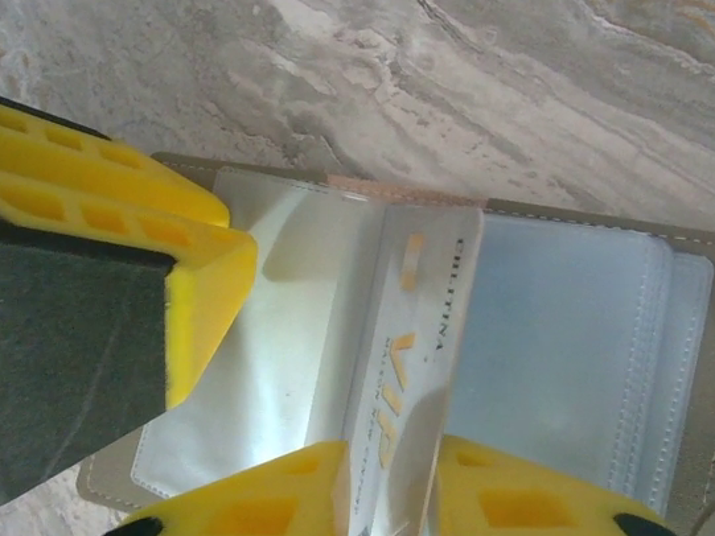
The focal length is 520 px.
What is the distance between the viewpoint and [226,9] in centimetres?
15.1

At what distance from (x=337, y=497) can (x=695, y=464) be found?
8.4 cm

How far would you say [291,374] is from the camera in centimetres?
13.9

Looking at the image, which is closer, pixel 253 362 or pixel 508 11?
pixel 508 11

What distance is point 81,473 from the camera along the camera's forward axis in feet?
0.559

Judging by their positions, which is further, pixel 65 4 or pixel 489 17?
pixel 65 4

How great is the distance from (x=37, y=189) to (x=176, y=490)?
103 millimetres

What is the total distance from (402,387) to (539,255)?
4.4cm

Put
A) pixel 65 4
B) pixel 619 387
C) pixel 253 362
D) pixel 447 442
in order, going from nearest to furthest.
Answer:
pixel 447 442, pixel 619 387, pixel 253 362, pixel 65 4

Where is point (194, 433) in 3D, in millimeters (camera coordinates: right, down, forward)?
(-48, 49, 154)

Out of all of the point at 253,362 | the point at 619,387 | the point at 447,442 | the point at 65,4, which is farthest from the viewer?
the point at 65,4

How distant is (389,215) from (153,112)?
8.5 cm

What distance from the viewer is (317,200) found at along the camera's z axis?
0.136 metres

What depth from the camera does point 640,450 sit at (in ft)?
0.360

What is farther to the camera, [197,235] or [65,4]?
[65,4]

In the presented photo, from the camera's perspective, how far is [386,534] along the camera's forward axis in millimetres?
92

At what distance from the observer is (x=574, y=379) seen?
0.364 ft

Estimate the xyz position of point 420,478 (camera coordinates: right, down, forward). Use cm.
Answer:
(1.1, 3.6, 8.7)

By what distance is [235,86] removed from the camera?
0.150 meters

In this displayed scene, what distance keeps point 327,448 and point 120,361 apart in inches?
1.65

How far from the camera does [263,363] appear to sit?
0.143 m

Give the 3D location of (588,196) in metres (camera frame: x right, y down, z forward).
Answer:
(0.054, -0.017, 0.117)
